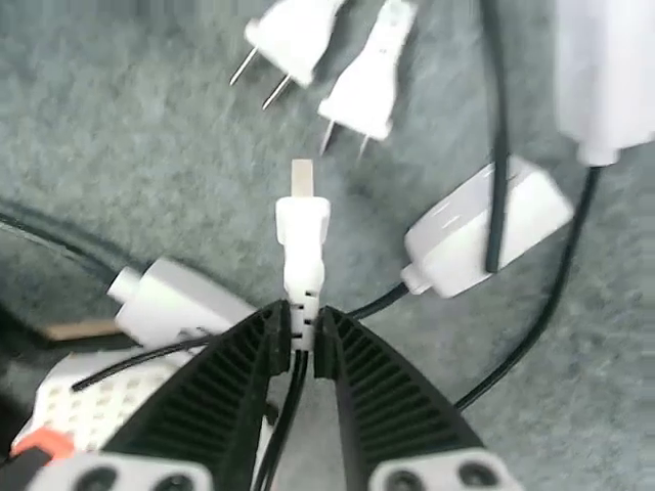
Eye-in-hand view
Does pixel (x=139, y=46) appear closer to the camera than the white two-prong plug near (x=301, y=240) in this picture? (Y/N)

N.

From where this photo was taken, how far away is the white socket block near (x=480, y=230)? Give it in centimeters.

14.7

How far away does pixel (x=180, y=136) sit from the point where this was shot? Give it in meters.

0.163

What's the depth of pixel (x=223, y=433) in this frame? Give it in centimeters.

8.7

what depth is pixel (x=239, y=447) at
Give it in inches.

3.5

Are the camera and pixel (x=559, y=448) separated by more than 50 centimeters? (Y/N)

N.

